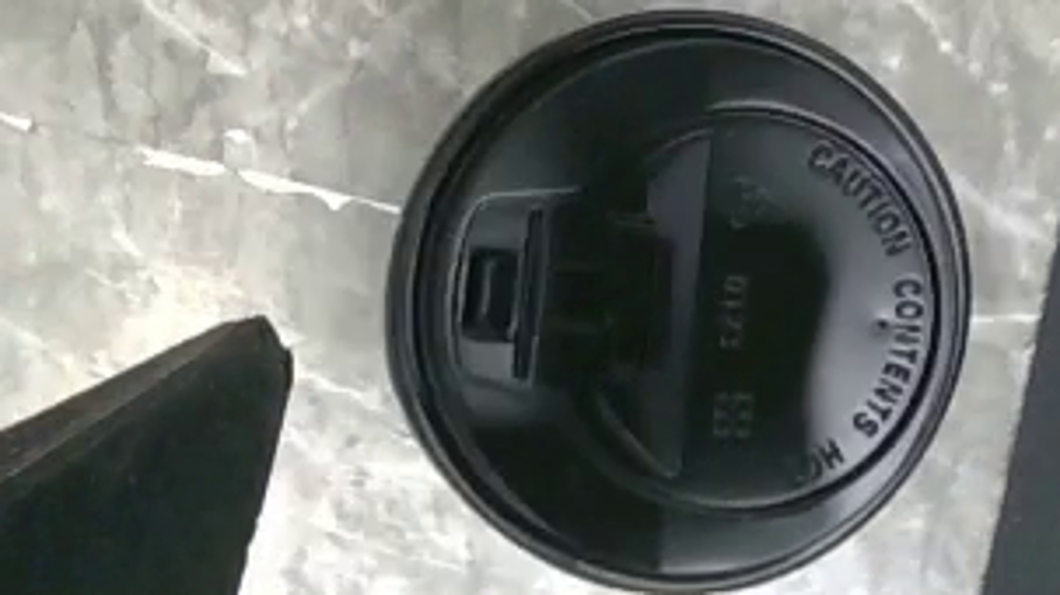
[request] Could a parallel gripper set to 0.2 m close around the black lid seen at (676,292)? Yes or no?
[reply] yes
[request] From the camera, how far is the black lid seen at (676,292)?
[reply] 0.198 m
